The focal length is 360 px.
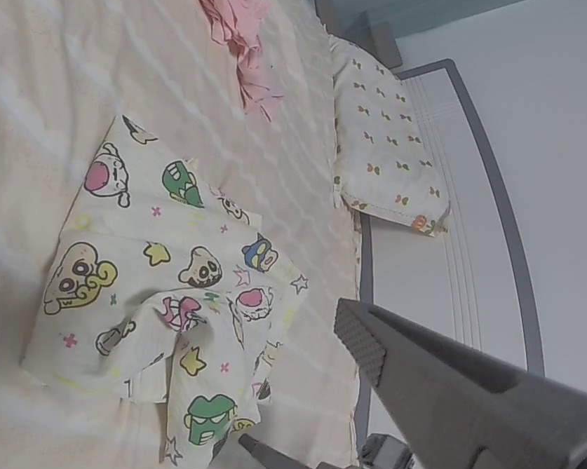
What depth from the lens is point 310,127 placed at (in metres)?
0.789

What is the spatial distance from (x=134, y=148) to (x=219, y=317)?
0.138 m

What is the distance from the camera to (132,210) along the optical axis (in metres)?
0.226

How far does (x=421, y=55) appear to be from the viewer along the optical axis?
153.3cm

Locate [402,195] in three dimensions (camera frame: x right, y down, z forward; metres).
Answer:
(0.301, -0.097, 1.034)

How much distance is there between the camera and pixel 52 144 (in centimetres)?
19.5

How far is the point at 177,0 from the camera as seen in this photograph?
35.7cm

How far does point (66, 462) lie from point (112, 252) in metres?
0.145

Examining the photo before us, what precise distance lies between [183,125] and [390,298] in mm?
893

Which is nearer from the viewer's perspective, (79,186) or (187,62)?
(79,186)

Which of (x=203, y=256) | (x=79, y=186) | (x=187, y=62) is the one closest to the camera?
(x=79, y=186)

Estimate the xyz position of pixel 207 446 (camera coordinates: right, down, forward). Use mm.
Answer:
(-56, 174, 284)

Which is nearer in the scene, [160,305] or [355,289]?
[160,305]

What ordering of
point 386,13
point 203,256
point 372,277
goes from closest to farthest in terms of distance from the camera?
point 203,256, point 372,277, point 386,13

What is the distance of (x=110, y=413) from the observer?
234 mm

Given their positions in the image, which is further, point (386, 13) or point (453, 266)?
point (386, 13)

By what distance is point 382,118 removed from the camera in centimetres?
114.0

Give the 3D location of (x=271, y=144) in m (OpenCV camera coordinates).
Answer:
(-0.032, -0.139, 0.564)

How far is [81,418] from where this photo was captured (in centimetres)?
21.0

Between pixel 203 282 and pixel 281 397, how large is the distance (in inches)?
12.07

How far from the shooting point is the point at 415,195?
41.54 inches

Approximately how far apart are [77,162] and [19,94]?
63 millimetres

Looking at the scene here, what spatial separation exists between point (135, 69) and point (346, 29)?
166.2cm
